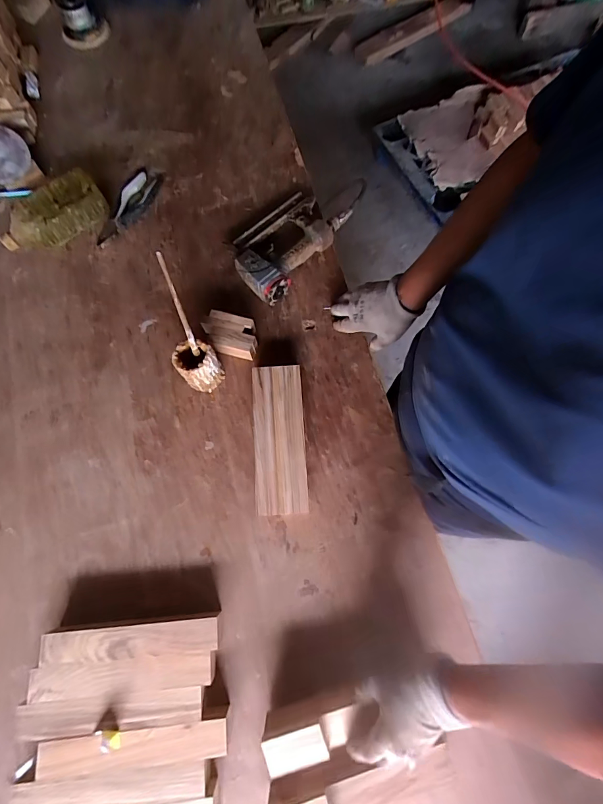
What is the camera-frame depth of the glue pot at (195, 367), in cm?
66.7
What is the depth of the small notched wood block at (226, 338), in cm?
71.0
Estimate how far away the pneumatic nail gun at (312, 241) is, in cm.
76.4
